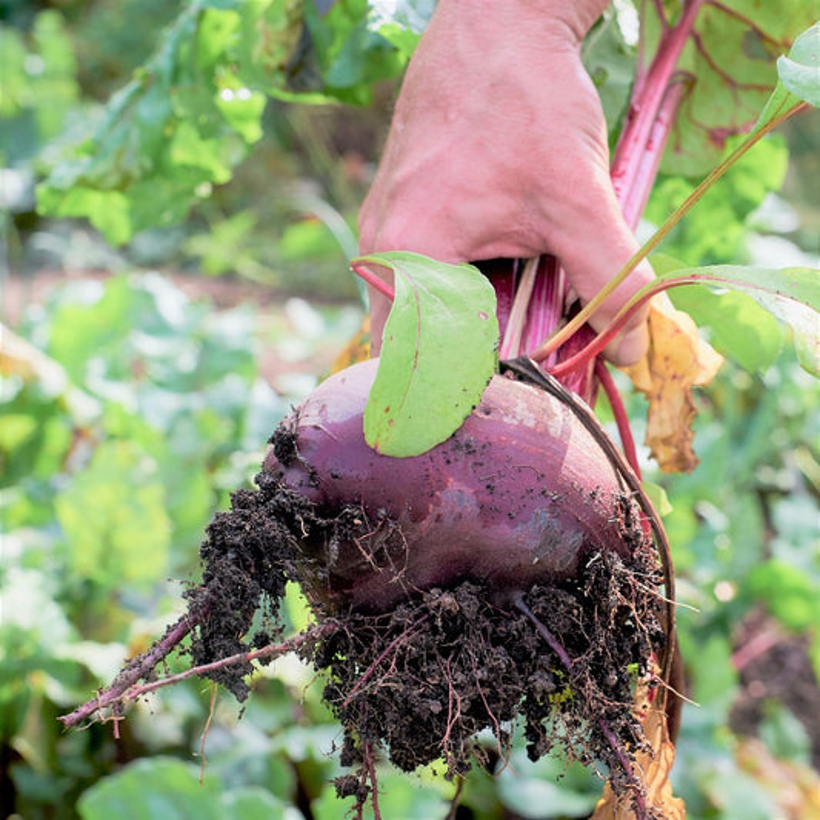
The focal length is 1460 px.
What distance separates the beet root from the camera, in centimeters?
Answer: Approximately 49.6 cm
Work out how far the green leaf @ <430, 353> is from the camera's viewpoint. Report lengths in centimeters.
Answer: Approximately 47.0 cm
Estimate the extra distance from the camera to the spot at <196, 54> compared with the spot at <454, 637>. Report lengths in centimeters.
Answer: Approximately 24.4 cm
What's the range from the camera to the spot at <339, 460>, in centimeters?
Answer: Approximately 50.5 cm
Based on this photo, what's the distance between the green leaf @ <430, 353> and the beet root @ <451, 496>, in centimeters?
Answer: Approximately 5.5 cm
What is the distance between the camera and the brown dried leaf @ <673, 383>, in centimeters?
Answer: Approximately 59.9 cm
